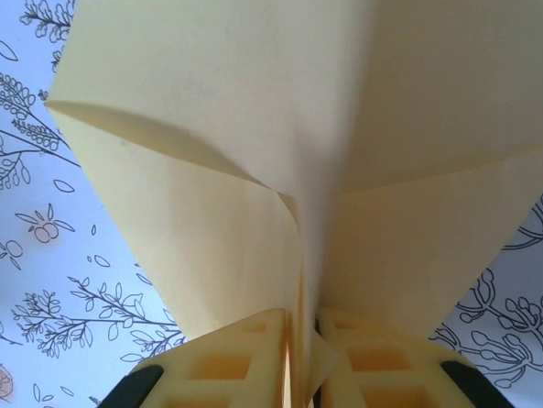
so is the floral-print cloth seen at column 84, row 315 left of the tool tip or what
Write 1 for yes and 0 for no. 1
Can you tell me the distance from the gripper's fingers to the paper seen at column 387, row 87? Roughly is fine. I'd put it at 6 centimetres.
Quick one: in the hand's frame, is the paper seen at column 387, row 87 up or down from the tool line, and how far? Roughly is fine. Go 6 centimetres up.
